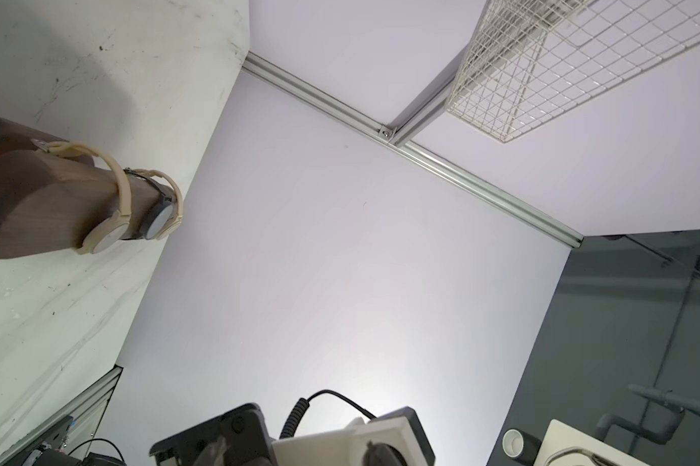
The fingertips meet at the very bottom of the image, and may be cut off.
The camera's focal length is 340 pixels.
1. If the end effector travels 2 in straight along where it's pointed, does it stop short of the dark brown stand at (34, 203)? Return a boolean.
True
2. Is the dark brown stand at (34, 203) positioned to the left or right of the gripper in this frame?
Left, that's it.
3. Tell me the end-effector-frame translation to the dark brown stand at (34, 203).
It's 4.8 in to the left, 1.7 in up and 3.5 in forward in the gripper's frame.
